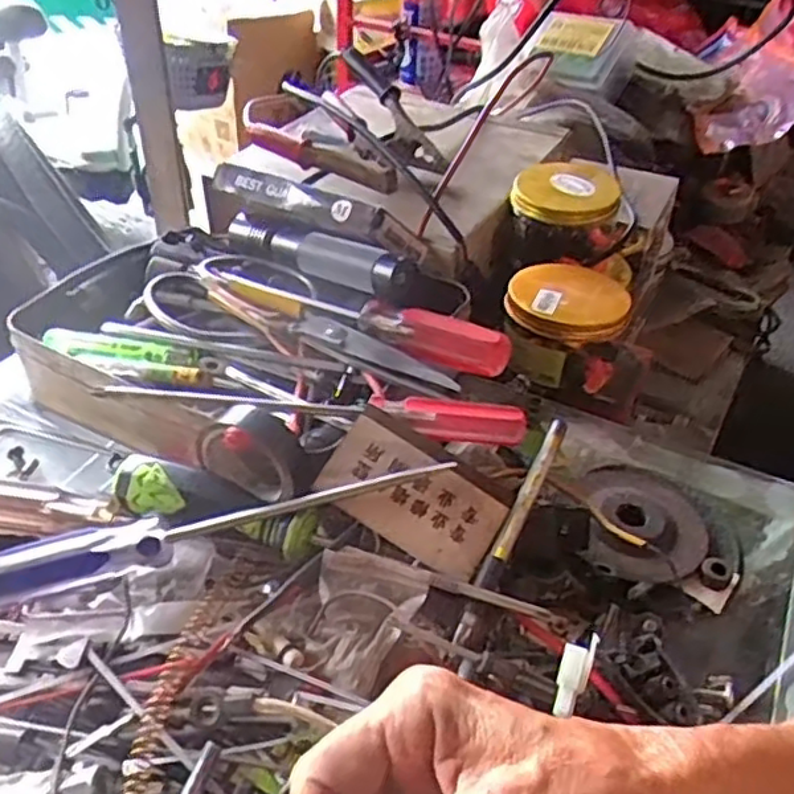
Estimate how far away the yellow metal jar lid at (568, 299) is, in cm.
52.9
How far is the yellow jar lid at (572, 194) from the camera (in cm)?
60.6
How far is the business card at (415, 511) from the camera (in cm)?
38.7
